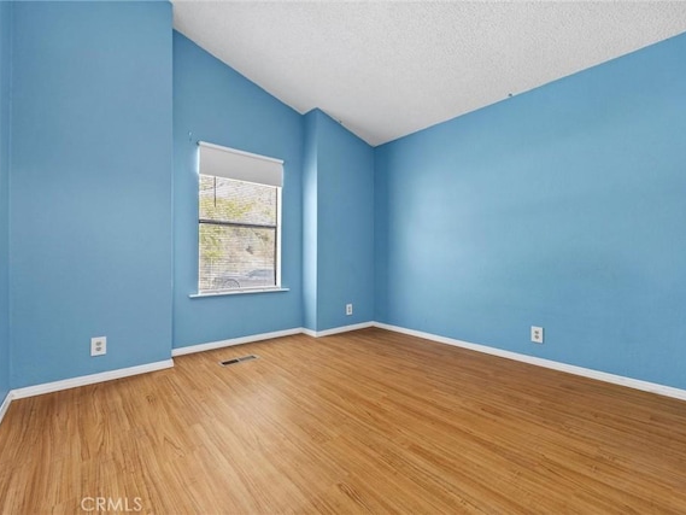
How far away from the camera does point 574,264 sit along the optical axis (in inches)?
108

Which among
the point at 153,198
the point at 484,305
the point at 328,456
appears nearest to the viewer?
the point at 328,456

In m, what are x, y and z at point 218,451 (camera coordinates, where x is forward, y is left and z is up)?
(1.65, 0.64, -1.00)

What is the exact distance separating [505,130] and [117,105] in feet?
11.8

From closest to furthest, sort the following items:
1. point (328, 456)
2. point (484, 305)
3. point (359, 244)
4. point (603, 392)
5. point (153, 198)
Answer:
point (328, 456), point (603, 392), point (153, 198), point (484, 305), point (359, 244)

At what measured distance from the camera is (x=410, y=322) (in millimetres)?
4179

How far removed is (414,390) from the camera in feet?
7.95

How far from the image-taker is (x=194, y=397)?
7.50 feet

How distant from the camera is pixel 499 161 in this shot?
3.29 meters

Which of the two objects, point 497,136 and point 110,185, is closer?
point 110,185

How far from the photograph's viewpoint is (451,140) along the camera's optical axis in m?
3.73

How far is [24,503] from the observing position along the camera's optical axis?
1.30 m

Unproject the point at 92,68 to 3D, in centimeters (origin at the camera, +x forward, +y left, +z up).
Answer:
(255, 199, 151)

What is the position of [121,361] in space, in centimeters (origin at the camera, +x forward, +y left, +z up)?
(266, 183, -86)

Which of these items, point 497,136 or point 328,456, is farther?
point 497,136

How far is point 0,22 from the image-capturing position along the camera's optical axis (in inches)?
81.8

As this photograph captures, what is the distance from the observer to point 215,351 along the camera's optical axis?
3364 mm

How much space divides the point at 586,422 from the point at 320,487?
1689 millimetres

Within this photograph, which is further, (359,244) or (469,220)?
(359,244)

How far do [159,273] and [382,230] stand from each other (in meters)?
2.87

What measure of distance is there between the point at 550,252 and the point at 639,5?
6.05ft

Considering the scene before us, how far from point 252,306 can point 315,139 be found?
7.32 ft

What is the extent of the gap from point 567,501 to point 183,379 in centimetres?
260
